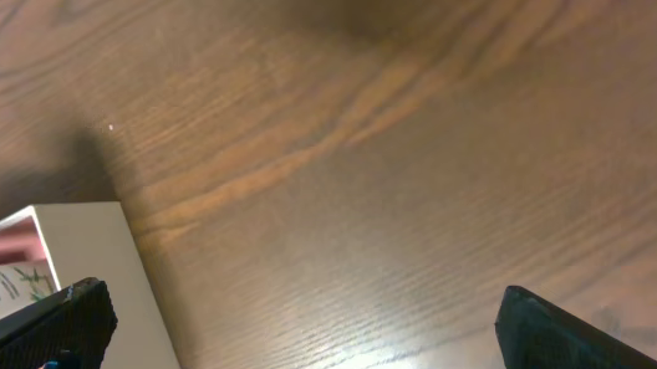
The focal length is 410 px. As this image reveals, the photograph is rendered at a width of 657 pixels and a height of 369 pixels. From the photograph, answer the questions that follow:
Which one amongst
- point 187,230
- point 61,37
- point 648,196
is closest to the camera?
point 648,196

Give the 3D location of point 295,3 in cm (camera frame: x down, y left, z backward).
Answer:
(-15.0, 2.7, -32.5)

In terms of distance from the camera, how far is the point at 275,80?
327mm

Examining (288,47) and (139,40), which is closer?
(288,47)

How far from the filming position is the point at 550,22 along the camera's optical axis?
29.5 centimetres

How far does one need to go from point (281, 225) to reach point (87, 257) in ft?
0.481

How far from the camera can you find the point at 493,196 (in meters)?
0.300

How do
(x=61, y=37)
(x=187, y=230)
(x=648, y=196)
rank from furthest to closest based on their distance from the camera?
(x=61, y=37) > (x=187, y=230) > (x=648, y=196)

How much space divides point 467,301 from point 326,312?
0.104 meters

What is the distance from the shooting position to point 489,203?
300 mm

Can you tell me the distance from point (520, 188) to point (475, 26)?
0.123 metres

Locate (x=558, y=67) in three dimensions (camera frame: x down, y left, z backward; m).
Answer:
(-0.083, -0.162, -0.294)

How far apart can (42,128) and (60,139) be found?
0.024 meters

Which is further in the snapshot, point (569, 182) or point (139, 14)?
point (139, 14)

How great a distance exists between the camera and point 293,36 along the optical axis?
1.067 feet

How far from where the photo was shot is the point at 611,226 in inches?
11.33

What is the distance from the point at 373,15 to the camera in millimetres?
315

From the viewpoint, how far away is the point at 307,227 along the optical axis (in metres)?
0.321

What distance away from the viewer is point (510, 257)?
0.977 ft

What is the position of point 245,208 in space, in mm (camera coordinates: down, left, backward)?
(19, 69, -330)

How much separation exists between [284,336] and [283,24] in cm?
25.3

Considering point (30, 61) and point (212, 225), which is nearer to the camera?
point (212, 225)

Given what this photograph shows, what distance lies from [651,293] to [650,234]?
3.9 cm
